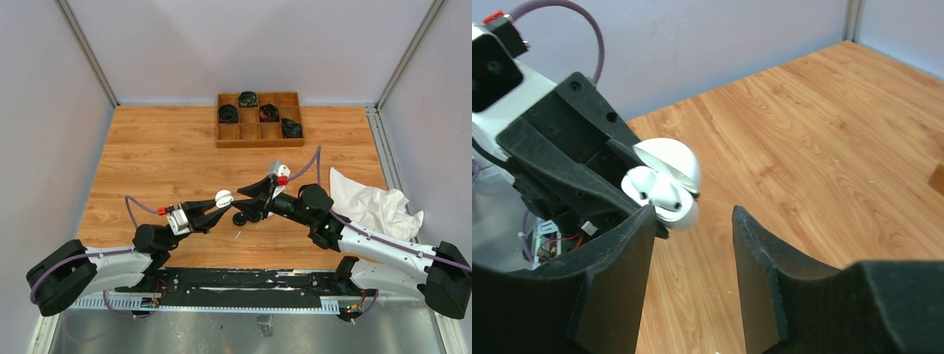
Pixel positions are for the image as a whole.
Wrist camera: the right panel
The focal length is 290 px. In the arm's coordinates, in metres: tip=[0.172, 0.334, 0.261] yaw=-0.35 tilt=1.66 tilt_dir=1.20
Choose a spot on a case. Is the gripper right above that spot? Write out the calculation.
Case: pixel (684, 219)
Where the gripper would land: (693, 213)
Gap right in the image ~ -0.005 m
Gap up in the image ~ -0.003 m
Image right, in the arm's axes = (cos(yaw), sin(yaw)) = (cos(-0.35), sin(-0.35)) = (0.939, -0.343)
Image up, in the arm's axes = (-sin(yaw), cos(yaw)) = (0.343, 0.939)
Move = gap right * image right + gap up * image up = -0.005 * (0.939, -0.343) + (-0.003) * (0.343, 0.939) = (-0.006, -0.001) m
Target = tip + move = (0.172, 0.334) + (-0.006, -0.001) = (0.166, 0.333) m
Length of the move = sqrt((-0.006)**2 + (-0.001)**2) = 0.006 m
Lined up (within 0.02 m)? 0.006 < 0.02, so yes
